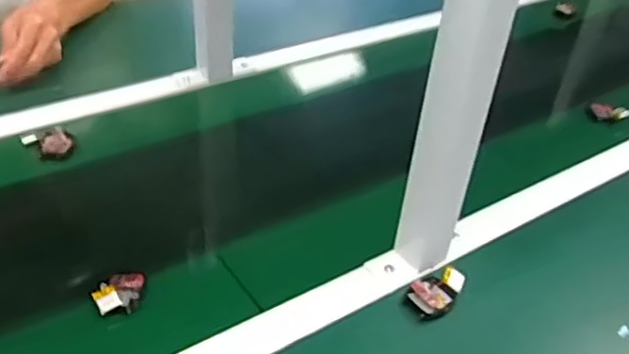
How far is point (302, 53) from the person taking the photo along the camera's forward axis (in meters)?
0.918

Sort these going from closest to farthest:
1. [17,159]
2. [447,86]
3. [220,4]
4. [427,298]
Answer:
[447,86] < [427,298] < [17,159] < [220,4]

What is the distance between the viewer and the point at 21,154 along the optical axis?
0.731 meters

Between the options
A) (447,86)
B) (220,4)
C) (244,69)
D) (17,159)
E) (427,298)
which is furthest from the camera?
(244,69)

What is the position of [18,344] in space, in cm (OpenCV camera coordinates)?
(-24.8, 14.0, 53.2)

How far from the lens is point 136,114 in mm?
818

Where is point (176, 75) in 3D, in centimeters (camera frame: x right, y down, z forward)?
(-18.9, -13.8, 86.8)

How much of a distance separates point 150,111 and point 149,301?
337 millimetres

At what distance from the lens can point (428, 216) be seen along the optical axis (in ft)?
1.940

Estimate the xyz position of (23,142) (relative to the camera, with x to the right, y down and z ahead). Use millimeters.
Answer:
(-338, -40, 736)

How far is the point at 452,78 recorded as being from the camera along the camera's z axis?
51.3cm

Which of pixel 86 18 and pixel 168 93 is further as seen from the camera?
pixel 86 18

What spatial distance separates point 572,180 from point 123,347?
616mm

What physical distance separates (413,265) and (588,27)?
0.971 meters

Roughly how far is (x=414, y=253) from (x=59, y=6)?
0.640 m

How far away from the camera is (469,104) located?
20.52 inches

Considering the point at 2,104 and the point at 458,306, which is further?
the point at 2,104

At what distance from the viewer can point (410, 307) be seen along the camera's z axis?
0.580m

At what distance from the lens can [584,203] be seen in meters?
0.754

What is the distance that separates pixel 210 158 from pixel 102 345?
1.529 feet

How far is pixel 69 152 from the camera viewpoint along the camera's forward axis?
740mm

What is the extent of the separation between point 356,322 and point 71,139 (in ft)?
1.367

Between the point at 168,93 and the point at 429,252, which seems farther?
the point at 168,93
